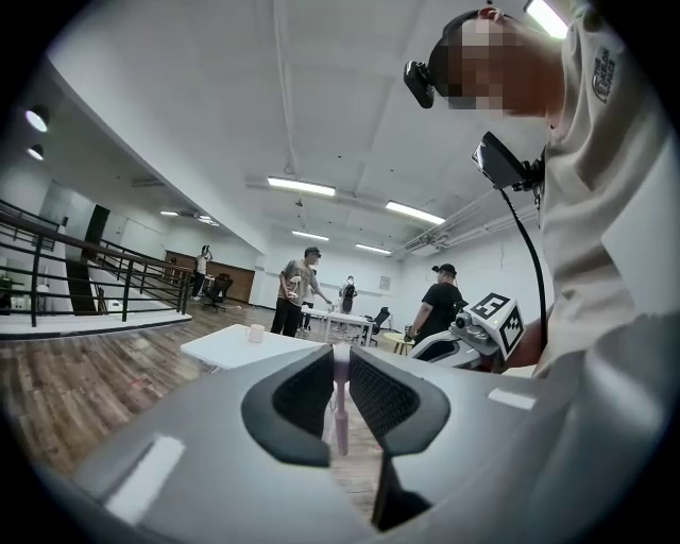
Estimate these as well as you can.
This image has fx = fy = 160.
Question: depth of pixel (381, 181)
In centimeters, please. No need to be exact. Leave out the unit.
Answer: 316

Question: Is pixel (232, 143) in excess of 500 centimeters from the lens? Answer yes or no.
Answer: no

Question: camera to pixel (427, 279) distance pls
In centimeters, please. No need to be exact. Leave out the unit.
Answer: 482

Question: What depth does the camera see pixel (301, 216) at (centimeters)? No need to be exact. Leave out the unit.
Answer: 511

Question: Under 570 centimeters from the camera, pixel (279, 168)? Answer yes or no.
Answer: yes

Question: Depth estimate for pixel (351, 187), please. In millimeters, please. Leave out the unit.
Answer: 3566

